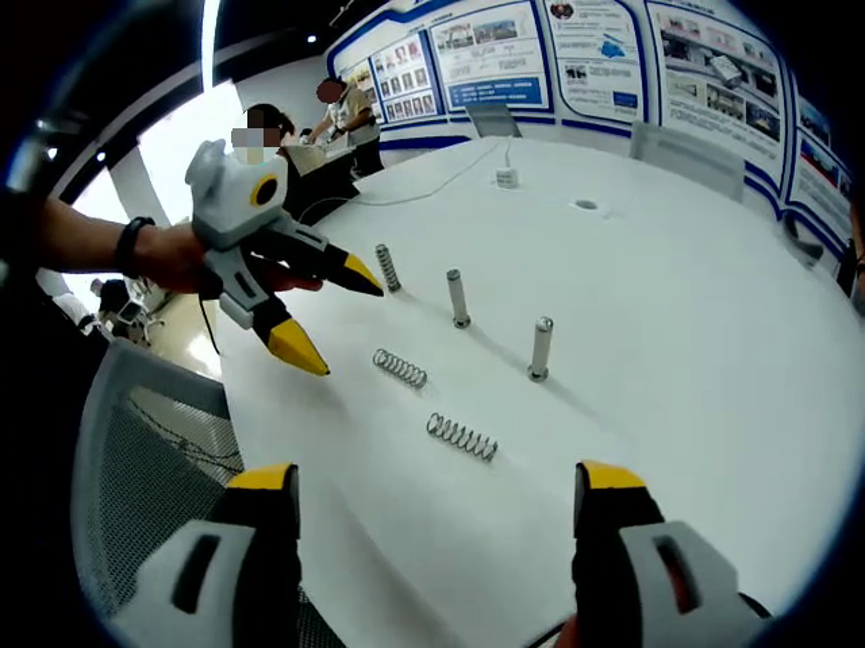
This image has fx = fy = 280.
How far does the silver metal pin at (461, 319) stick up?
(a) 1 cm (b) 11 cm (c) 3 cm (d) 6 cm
(d)

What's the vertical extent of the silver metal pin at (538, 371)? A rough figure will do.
6 cm.

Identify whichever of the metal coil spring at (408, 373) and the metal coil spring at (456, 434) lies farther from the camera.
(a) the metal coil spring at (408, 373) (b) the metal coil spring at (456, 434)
(a)

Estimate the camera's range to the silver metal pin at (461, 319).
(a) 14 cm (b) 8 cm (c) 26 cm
(c)

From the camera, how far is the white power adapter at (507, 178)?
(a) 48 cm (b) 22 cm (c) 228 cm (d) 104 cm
(a)

